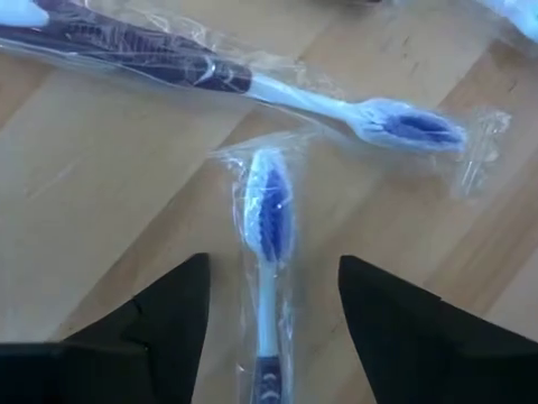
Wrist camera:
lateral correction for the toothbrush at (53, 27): left
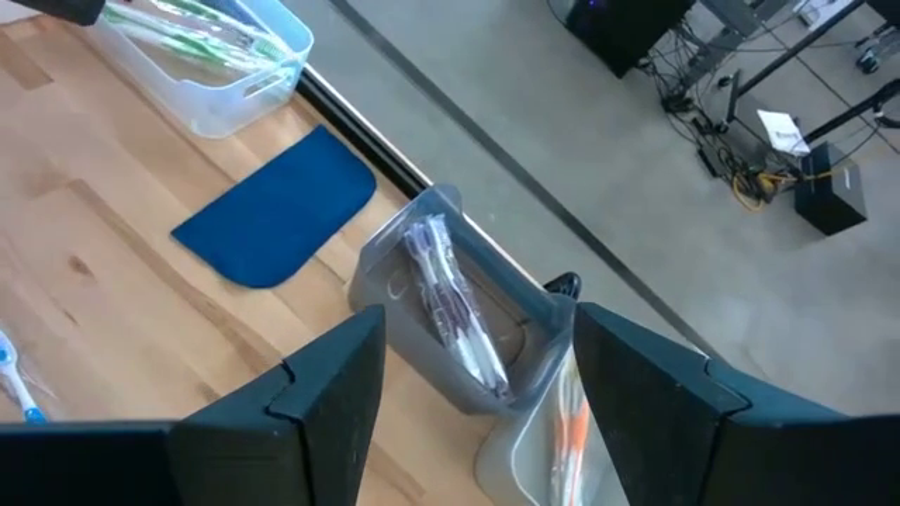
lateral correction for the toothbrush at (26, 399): left
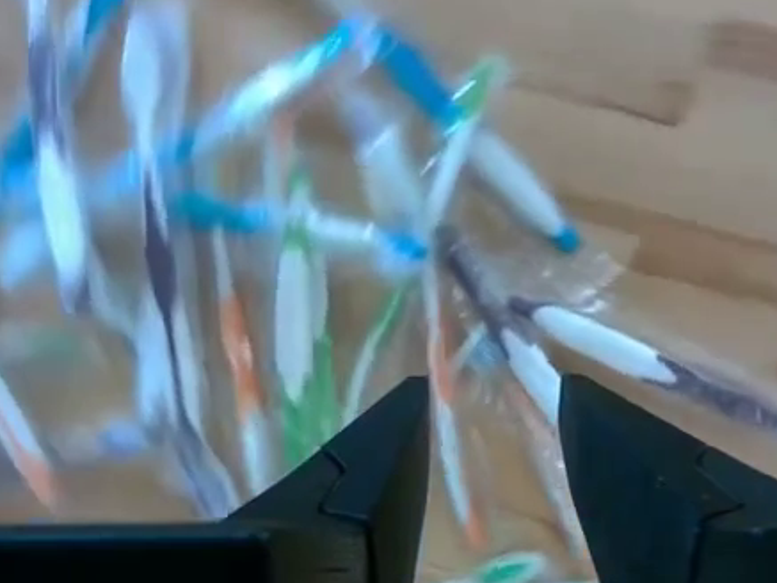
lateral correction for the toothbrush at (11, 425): left
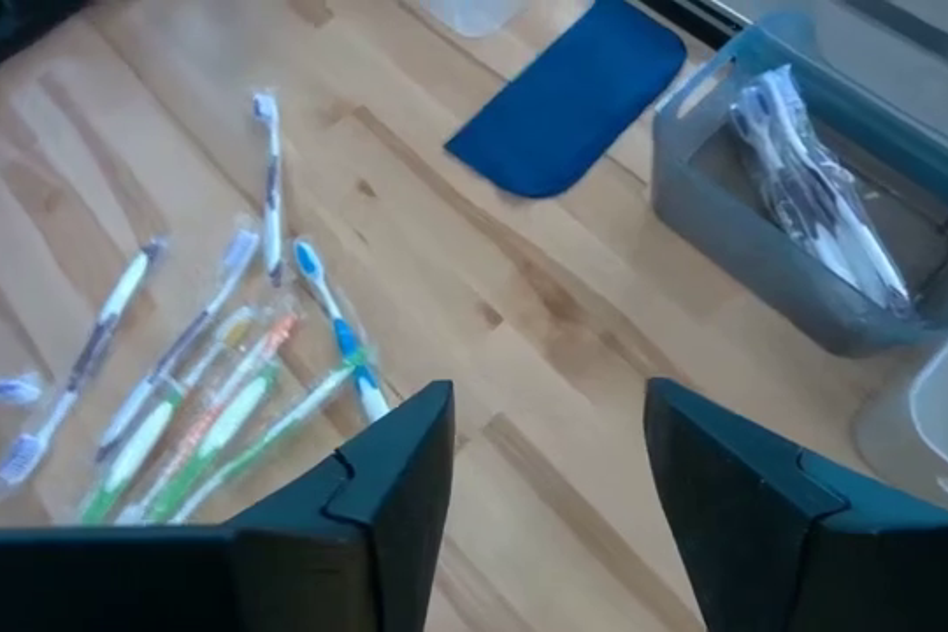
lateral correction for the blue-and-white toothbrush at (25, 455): left
